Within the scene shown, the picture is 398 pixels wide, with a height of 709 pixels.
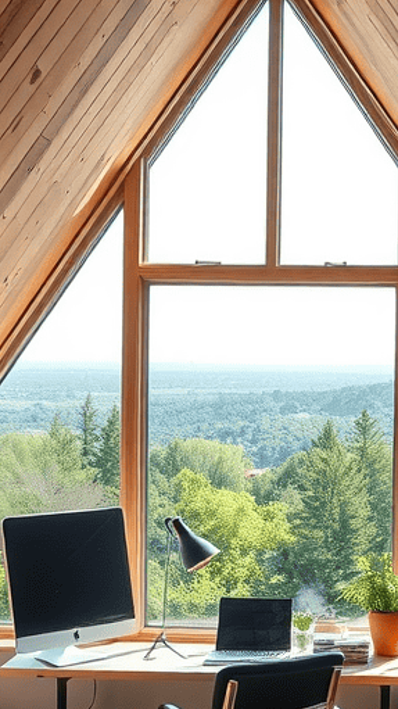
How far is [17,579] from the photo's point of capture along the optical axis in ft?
15.7

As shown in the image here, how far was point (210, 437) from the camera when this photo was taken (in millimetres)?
5725

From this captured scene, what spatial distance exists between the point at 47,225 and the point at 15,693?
2.14 m

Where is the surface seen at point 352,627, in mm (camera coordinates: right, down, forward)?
(700, 1241, 5566)

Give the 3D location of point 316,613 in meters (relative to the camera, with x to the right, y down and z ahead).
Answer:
(0.54, 1.18, 5.59)

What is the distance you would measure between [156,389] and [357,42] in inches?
69.2

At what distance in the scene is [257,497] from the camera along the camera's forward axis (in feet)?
18.6

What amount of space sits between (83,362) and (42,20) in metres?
2.62

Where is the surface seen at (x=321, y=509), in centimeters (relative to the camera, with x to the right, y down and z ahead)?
(56, 71, 562)

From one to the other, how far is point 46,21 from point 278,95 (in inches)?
99.6

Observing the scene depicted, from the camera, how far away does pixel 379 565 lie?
5527 mm

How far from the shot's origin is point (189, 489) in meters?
5.72

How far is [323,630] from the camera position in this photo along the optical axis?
5.40 metres

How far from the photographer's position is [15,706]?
5.49 metres

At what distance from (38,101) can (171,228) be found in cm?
215

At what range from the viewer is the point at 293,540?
5.60m

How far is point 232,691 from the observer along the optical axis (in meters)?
4.07

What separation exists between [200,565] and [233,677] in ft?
3.96
